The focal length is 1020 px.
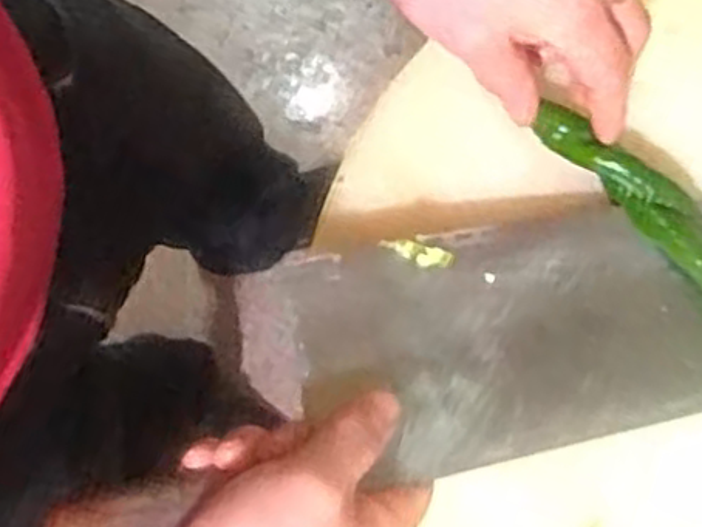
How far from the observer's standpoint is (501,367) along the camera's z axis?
450 mm

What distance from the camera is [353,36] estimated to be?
1388mm

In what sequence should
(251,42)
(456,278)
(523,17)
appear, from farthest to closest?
(251,42) → (456,278) → (523,17)

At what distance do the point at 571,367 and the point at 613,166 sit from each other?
0.10 meters

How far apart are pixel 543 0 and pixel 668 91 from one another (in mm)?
117

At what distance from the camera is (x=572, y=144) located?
477mm

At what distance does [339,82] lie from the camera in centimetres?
138.5

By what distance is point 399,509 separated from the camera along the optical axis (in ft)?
1.35

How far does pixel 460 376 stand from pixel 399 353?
2.8 centimetres

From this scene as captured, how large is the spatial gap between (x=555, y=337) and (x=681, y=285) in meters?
0.07

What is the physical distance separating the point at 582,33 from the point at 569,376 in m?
0.15

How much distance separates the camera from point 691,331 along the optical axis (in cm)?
46.0

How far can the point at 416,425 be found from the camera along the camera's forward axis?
1.437 feet

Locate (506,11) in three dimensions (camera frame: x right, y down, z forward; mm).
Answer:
(64, -105, 417)

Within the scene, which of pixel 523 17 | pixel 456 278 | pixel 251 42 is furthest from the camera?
pixel 251 42

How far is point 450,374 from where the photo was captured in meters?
0.45

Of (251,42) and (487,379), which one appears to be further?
(251,42)

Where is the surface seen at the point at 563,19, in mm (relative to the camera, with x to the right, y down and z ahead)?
(89, -102, 418)

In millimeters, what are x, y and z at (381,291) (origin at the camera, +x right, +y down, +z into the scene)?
(14, 12, 456)

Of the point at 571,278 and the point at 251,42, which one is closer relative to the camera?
the point at 571,278

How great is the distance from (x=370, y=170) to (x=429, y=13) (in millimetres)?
99

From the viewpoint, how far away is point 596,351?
0.46m

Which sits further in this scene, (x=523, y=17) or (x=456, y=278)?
(x=456, y=278)
